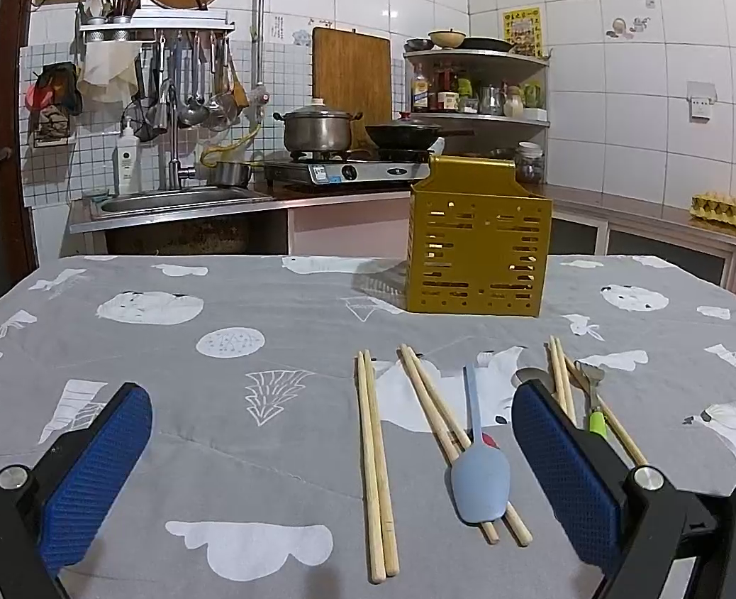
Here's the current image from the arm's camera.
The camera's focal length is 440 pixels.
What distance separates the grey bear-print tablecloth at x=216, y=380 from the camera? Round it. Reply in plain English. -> Looks like 32cm.
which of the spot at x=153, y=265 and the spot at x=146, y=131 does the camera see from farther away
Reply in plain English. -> The spot at x=146, y=131.
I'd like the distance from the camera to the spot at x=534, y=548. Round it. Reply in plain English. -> Close to 18cm.
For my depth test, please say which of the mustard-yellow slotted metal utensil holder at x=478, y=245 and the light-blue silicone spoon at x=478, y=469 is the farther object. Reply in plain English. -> The mustard-yellow slotted metal utensil holder is farther.
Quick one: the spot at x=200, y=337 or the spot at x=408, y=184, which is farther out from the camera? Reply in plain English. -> Looks like the spot at x=408, y=184.
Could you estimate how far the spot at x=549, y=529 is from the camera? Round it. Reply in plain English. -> 19cm.
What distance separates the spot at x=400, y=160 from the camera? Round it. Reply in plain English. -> The spot at x=400, y=160 sits about 168cm away.
